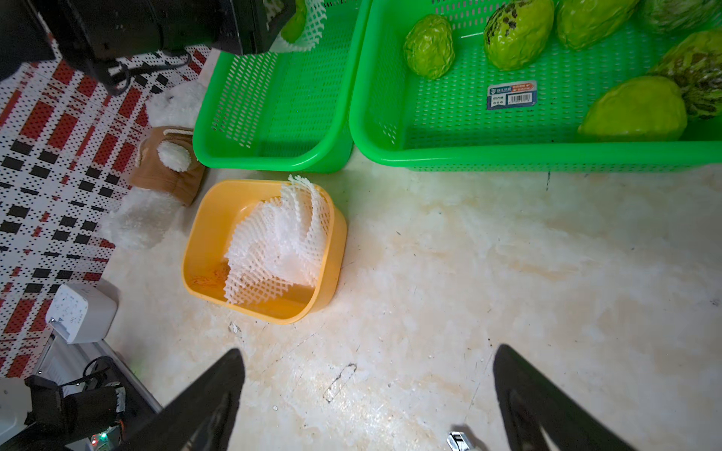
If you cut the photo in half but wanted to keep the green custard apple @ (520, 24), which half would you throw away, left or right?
Left
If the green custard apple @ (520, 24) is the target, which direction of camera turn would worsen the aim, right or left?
Left
